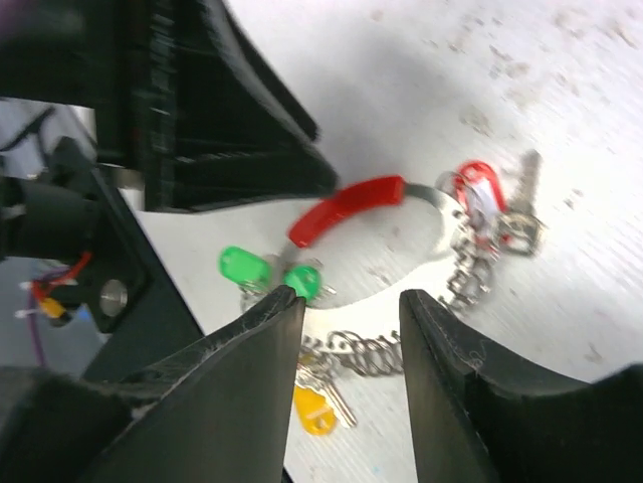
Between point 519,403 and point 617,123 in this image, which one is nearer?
point 519,403

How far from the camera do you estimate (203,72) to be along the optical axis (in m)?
0.158

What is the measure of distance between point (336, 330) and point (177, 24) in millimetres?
178

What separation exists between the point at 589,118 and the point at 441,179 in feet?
0.253

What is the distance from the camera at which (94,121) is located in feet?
0.526

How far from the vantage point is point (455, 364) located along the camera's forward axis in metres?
0.078

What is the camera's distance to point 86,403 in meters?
0.043

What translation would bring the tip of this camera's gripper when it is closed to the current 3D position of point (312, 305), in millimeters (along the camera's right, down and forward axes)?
(-14, 21, 123)

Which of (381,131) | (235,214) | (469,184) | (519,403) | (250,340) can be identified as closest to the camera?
(519,403)

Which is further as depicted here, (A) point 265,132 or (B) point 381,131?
(B) point 381,131

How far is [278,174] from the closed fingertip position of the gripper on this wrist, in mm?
71

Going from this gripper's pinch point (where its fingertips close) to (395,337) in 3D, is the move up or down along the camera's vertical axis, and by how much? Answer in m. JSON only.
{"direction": "down", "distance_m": 0.035}

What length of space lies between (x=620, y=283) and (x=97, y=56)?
0.737 feet

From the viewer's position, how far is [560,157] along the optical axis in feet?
0.668

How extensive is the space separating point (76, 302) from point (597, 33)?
0.428m

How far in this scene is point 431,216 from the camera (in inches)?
9.31

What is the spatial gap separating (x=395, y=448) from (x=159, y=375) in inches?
7.64

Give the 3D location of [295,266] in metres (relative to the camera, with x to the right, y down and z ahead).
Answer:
(-0.016, 0.016, 0.282)

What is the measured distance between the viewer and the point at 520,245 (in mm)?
209

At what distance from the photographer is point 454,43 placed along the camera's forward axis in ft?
0.791

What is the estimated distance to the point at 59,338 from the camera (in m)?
0.416

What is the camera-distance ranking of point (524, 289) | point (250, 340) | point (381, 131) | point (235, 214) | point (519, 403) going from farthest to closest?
point (235, 214) > point (381, 131) > point (524, 289) > point (250, 340) > point (519, 403)

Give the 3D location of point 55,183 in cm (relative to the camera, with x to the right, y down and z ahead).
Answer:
(-25.4, -5.6, 43.8)

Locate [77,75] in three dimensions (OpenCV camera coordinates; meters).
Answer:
(-0.086, -0.058, 0.160)

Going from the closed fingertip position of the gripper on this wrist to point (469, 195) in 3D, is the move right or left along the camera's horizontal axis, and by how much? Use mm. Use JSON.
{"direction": "right", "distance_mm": 69}

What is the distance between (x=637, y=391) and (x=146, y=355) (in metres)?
0.362

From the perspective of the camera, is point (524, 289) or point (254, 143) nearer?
point (254, 143)
